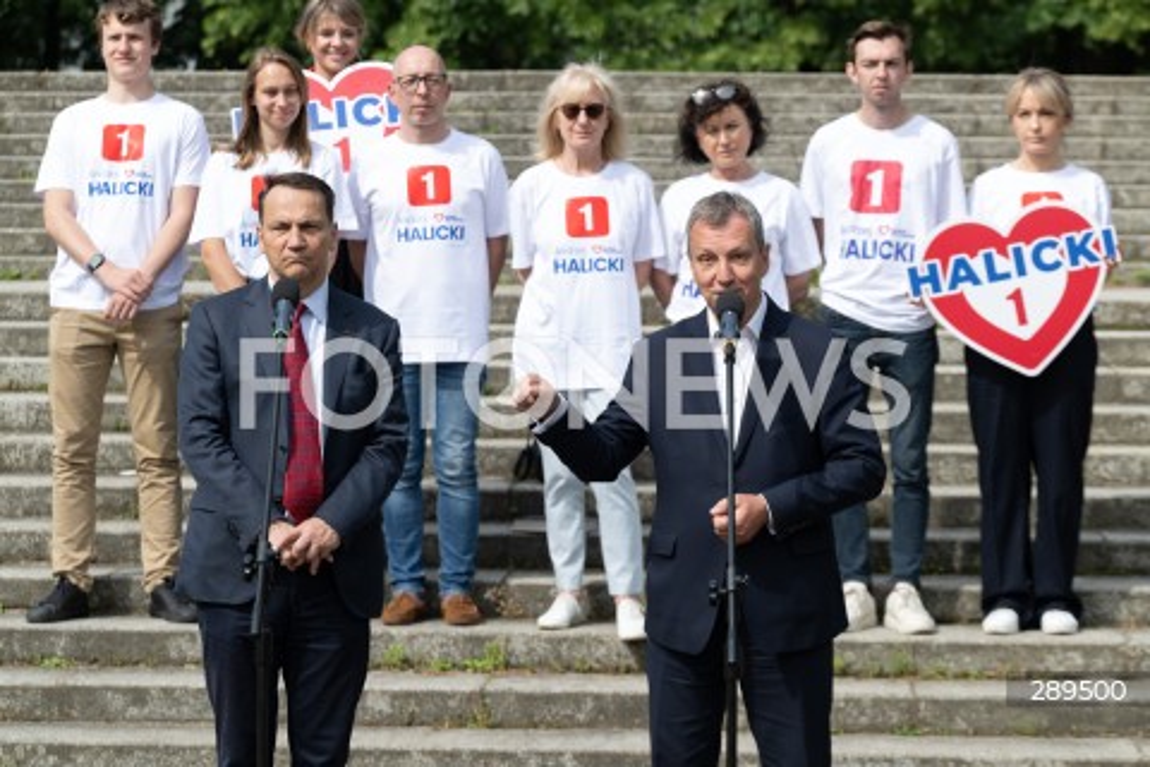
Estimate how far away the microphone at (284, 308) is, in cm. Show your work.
Edges: (284, 279), (286, 337)
Physical span across the view ~ 15.6 cm
Span in the image = sqrt((286 - 284)**2 + (337 - 279)**2) = 58 px
Focal length ~ 2230 px
Distance from the camera = focal length * physical span / span in the image = 2230 * 15.6 / 58 = 599.8 cm
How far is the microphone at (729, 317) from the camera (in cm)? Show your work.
Edges: (731, 288), (727, 340)
Physical span across the view ~ 13.1 cm
Span in the image = sqrt((731 - 727)**2 + (340 - 288)**2) = 52 px
Distance from the camera = focal length * physical span / span in the image = 2230 * 13.1 / 52 = 561.8 cm
